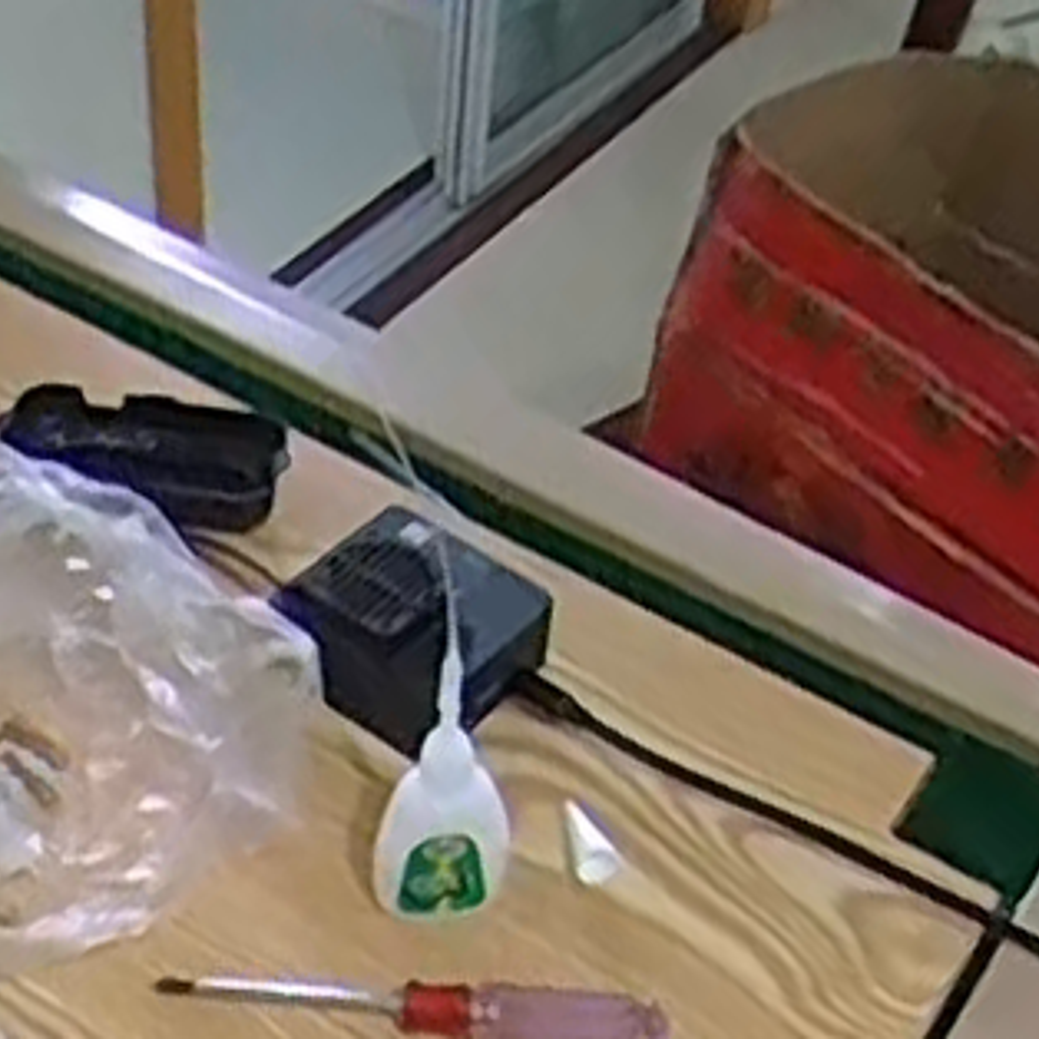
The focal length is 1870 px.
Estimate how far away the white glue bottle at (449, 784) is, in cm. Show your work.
Endpoints: (449, 547), (378, 903)
Physical span ~ 10.8 cm
Span in pixels = sqrt((449 - 378)**2 + (903 - 547)**2) = 363 px
Distance = focal length * physical span / span in pixels = 1870 * 10.8 / 363 = 55.6 cm
